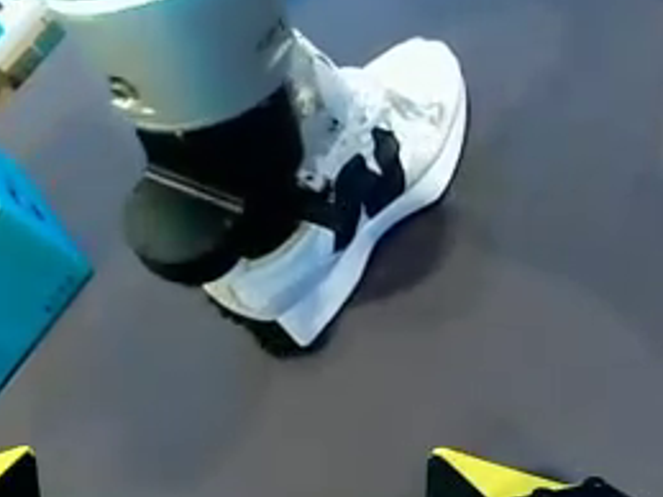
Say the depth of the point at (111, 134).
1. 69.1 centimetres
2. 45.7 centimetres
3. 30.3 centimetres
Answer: 1.
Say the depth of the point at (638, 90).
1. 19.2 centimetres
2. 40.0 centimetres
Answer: 2.
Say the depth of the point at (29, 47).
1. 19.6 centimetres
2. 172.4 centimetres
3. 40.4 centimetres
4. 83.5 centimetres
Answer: 2.
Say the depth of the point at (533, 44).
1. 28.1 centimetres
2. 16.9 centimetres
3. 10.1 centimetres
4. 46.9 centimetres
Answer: 4.
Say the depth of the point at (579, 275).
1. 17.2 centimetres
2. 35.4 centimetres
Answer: 2.
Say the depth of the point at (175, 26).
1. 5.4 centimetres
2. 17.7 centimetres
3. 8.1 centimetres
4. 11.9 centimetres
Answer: 2.
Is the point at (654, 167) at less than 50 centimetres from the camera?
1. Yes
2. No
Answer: 1.
